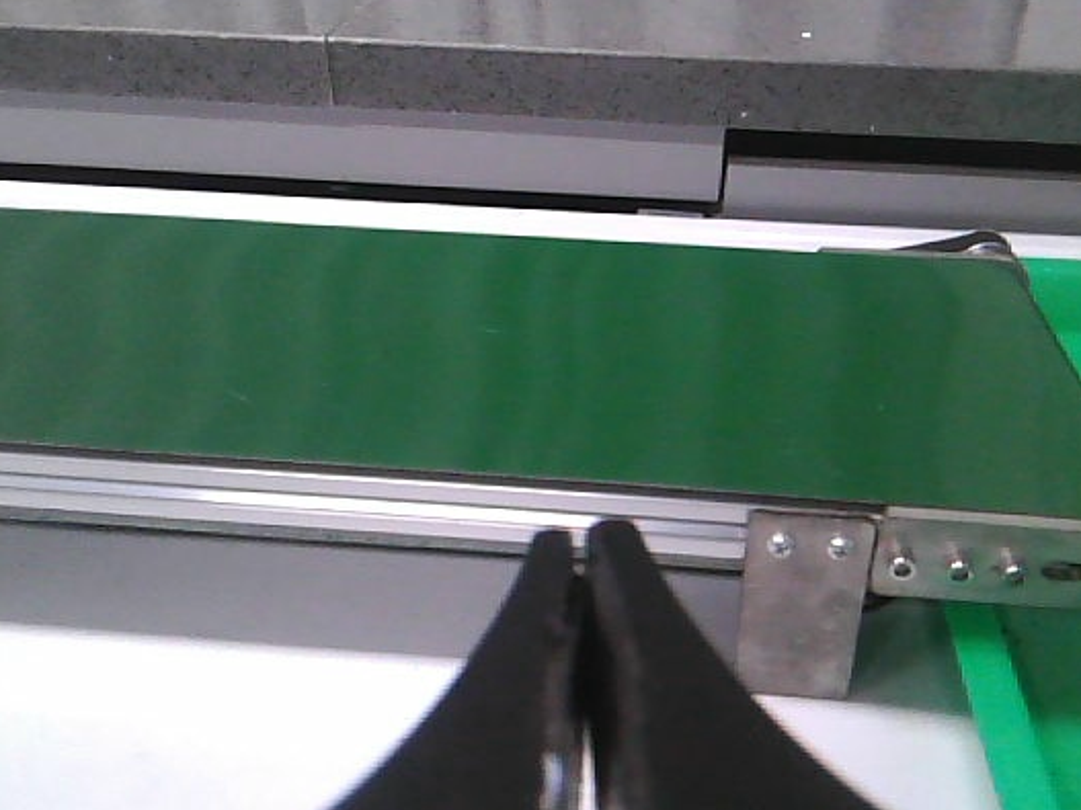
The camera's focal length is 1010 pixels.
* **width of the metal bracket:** 3.3 cm
